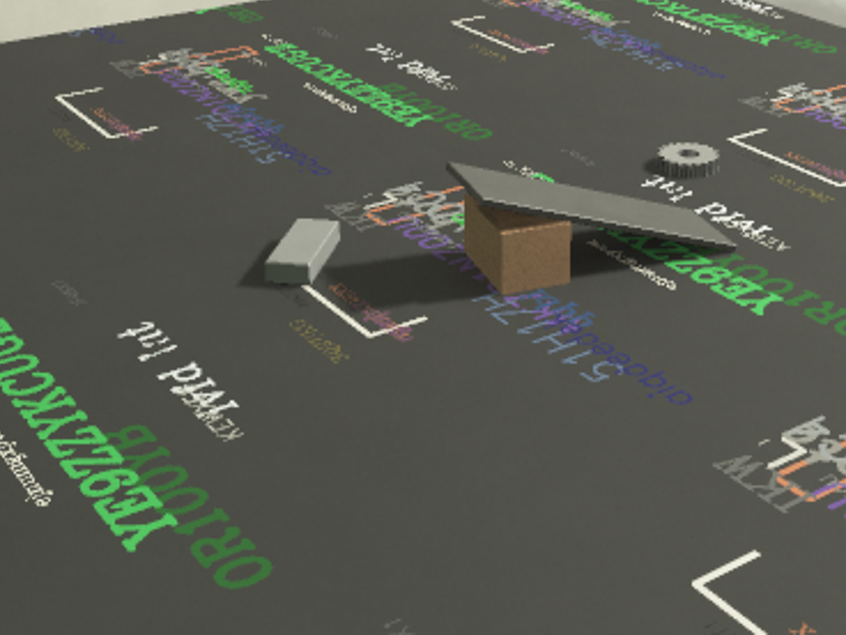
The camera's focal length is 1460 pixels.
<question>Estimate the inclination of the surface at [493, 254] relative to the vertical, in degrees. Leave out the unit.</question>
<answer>0</answer>
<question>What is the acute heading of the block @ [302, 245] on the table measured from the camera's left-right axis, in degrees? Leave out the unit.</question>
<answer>77</answer>
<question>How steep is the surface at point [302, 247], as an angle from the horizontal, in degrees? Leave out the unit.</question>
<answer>1</answer>
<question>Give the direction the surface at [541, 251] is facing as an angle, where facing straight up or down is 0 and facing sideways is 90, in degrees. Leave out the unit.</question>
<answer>90</answer>
